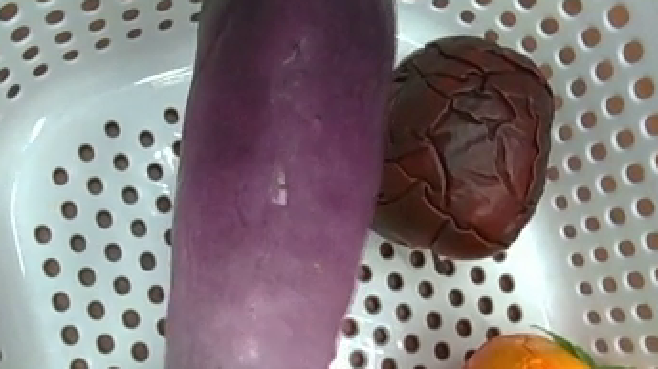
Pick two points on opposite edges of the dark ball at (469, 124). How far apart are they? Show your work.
True size ≈ 6.8 cm
Endpoints: (452, 259), (481, 39)
Size in pixels = √((481 - 452)² + (259 - 39)²) = 222 px
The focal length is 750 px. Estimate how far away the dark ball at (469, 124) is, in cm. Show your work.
Distance from the camera = focal length × true size / size in pixels = 750 × 6.8 / 222 = 23.0 cm
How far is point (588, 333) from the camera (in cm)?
27.5
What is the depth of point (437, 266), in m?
0.28
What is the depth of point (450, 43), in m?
0.23
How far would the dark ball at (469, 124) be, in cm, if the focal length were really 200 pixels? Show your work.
Distance from the camera = focal length × true size / size in pixels = 200 × 6.8 / 222 = 6.1 cm
